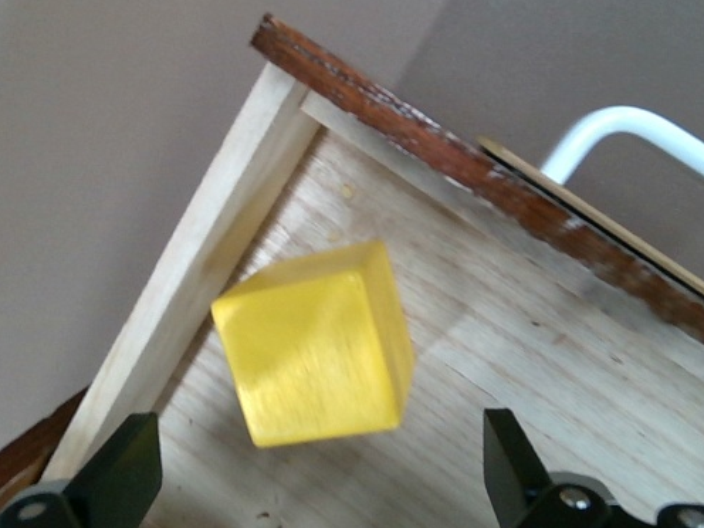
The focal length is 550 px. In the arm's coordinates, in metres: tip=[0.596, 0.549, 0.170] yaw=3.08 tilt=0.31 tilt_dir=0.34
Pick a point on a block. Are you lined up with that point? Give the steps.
Block: at (317, 345)
Going straight down, the gripper lands at: (323, 418)
Error right in the image: about -0.001 m
Error up in the image: about 0.024 m
Image right, in the arm's axes = (cos(yaw), sin(yaw)) = (cos(3.08), sin(3.08)) = (-0.998, 0.062)
Image up, in the arm's axes = (-sin(yaw), cos(yaw)) = (-0.062, -0.998)
Move = error right * image right + error up * image up = -0.001 * (-0.998, 0.062) + 0.024 * (-0.062, -0.998) = (0.000, -0.024) m
New position = tip + move = (0.596, 0.549) + (0.000, -0.024) = (0.596, 0.525) m
Distance to move = sqrt(0.000^2 + (-0.024)^2) = 0.024 m
Lined up (within 0.02 m)? 0.024 >= 0.02, so no
